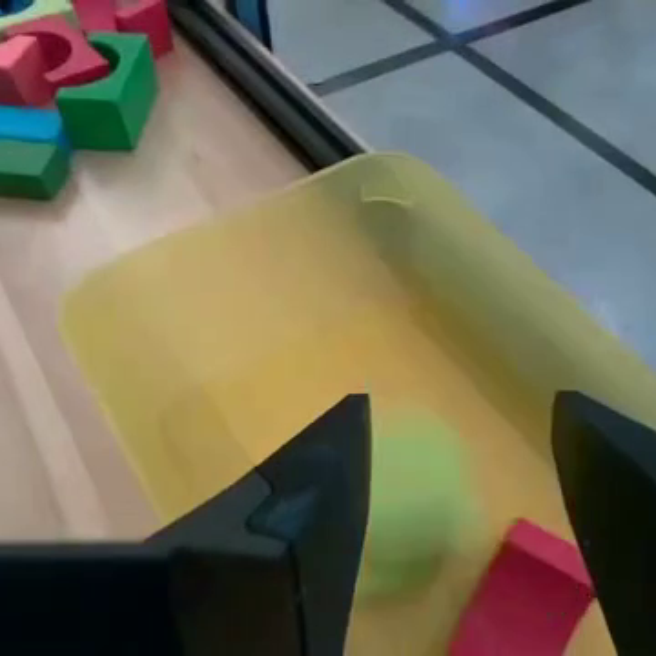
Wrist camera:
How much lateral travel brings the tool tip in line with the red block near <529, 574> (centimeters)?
2.6 to the right
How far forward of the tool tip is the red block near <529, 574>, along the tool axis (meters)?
0.033
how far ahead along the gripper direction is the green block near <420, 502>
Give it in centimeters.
6.5
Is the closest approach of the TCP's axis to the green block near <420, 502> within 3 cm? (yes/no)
no
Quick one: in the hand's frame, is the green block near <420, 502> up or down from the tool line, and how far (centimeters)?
6.6 down
